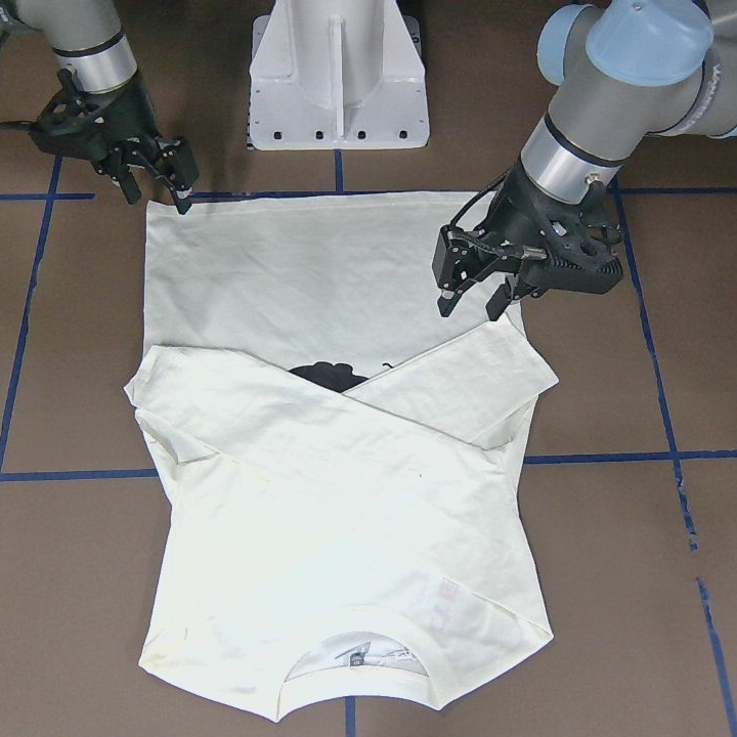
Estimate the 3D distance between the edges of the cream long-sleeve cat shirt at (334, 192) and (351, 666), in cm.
61.2
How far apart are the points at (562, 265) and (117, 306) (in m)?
0.61
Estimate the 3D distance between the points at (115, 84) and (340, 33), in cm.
31.6
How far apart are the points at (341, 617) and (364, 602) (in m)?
0.03
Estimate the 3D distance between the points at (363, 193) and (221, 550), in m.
0.53
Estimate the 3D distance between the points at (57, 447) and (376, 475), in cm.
37.4
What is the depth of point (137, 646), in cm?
74.6
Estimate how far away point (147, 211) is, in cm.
96.3
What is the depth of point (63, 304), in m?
0.91
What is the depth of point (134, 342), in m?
0.89
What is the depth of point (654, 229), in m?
1.00
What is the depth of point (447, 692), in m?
0.73
